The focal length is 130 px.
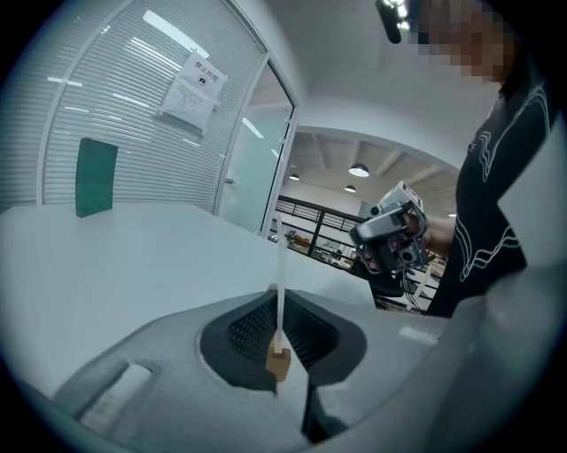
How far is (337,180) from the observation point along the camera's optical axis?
519.2 centimetres

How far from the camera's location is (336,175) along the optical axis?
5176 mm

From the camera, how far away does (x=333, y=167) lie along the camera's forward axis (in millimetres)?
5162

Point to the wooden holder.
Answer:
[279,363]

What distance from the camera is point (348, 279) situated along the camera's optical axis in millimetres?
377

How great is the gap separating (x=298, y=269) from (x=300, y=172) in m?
5.753

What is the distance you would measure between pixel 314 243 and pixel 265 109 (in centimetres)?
215.5

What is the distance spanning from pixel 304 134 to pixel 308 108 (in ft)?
7.331

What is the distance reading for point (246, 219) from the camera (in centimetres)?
199.8

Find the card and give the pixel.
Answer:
(280, 283)

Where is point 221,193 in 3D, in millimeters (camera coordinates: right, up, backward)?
(-495, 263, -1037)

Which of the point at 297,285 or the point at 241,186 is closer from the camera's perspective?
the point at 297,285

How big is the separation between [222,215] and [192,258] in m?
2.058

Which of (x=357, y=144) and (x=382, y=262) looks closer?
(x=382, y=262)

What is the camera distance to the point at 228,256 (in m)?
0.334

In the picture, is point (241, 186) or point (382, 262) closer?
point (382, 262)

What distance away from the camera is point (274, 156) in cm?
175.8

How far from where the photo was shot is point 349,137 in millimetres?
1653

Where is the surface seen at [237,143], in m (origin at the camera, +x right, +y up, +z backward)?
(-0.691, 1.281, -1.859)
